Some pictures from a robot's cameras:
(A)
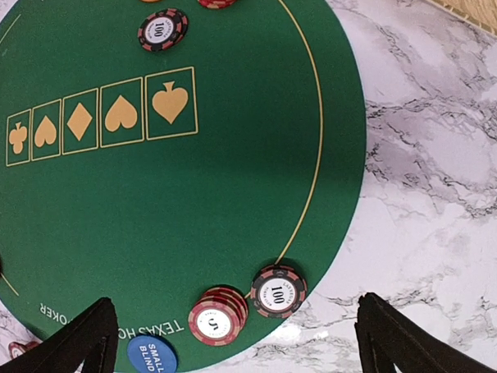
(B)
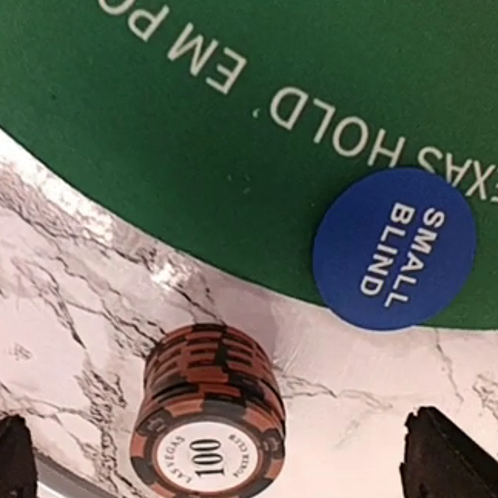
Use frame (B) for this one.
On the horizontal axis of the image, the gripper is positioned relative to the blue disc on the left.
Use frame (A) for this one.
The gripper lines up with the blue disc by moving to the left.
